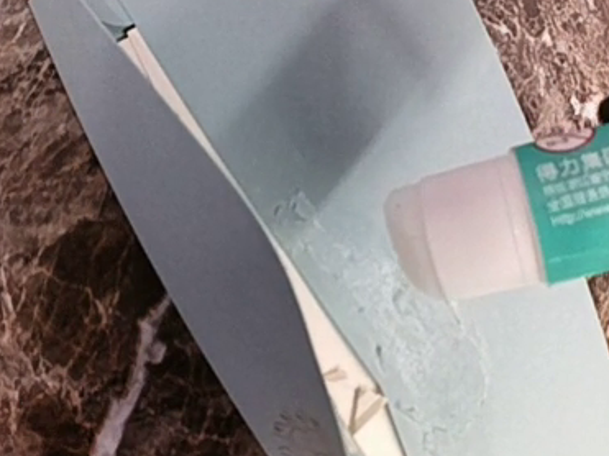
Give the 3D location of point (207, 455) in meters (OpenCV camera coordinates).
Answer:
(-0.022, 0.049, 0.115)

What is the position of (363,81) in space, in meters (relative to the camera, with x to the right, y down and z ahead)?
(0.014, -0.035, 0.133)

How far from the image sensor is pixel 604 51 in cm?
18.0

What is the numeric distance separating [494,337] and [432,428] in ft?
0.103

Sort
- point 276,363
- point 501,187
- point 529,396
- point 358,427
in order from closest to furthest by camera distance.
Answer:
1. point 501,187
2. point 276,363
3. point 358,427
4. point 529,396

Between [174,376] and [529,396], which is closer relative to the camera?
[174,376]

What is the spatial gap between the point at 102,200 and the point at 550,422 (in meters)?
0.145

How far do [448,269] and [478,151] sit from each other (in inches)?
3.01

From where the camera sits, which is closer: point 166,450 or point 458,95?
point 166,450

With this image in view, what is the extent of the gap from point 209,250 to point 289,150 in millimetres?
33

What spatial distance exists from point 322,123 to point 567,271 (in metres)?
0.069

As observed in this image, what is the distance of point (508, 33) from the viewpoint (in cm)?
15.7

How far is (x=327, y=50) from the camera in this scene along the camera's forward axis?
0.422 ft

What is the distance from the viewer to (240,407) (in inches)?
4.54

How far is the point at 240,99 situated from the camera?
119 millimetres

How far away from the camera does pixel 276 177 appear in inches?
4.81

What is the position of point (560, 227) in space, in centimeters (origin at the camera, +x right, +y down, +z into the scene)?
(3.6, 0.0, 7.3)

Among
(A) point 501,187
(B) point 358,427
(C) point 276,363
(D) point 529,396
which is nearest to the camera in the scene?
(A) point 501,187

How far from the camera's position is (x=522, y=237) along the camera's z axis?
0.076 metres

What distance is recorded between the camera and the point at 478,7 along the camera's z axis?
0.499 feet

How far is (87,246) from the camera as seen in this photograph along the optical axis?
0.348 ft

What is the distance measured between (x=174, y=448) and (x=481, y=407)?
84 millimetres
